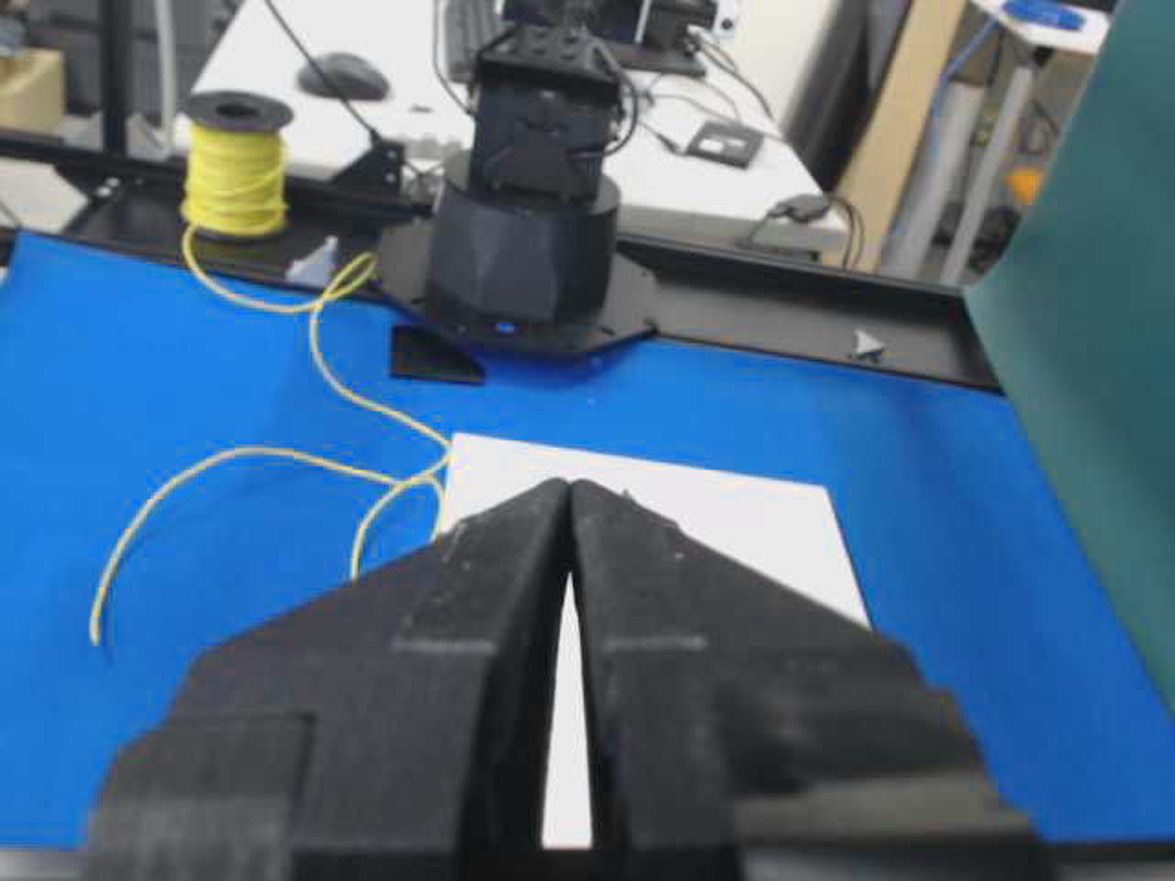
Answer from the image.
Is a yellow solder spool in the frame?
yes
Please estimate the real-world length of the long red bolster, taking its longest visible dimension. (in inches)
The camera can't see the long red bolster from here.
